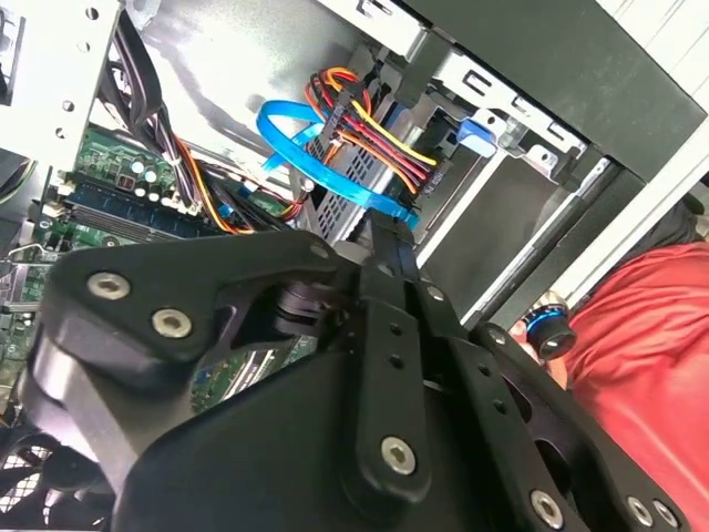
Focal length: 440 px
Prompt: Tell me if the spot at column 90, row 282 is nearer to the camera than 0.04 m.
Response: no

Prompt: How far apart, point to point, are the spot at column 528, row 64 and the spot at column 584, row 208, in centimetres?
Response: About 8 cm apart.

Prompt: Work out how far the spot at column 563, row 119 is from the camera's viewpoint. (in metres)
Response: Roughly 0.17 m.

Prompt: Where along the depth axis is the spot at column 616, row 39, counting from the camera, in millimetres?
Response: I'd say 159 mm.

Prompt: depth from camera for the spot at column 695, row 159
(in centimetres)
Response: About 43 cm.

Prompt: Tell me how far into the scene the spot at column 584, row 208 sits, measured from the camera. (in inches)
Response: I'd estimate 8 in.

